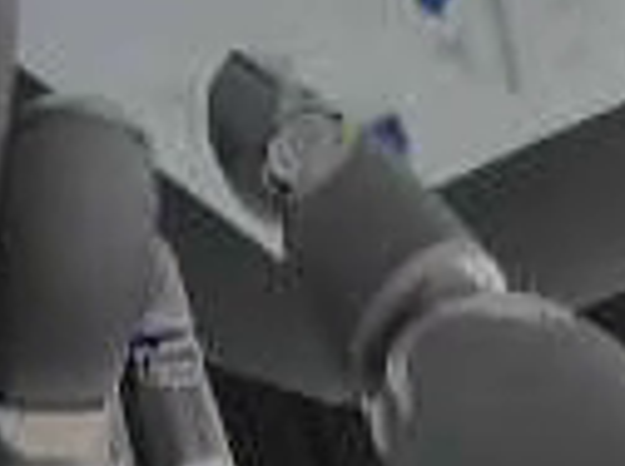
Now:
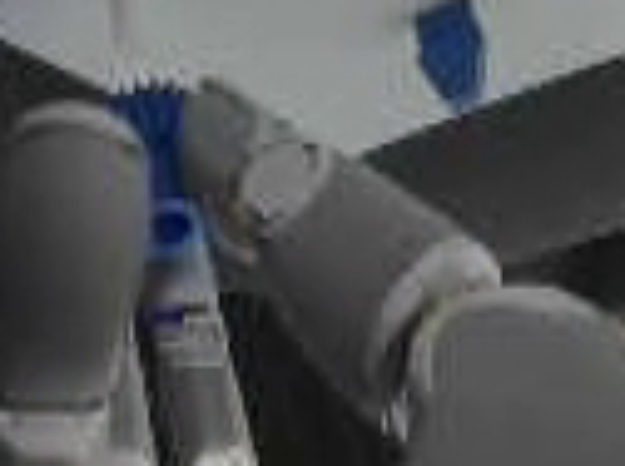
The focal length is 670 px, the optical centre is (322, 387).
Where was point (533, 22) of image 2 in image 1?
[446, 129]
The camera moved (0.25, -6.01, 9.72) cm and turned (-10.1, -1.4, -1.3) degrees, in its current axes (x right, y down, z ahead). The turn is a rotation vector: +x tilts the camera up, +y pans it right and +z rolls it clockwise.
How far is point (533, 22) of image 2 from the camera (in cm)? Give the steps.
In image 1: (446, 129)
Lens distortion: too large to triangulate
Estimated depth ≈ 20.0 cm
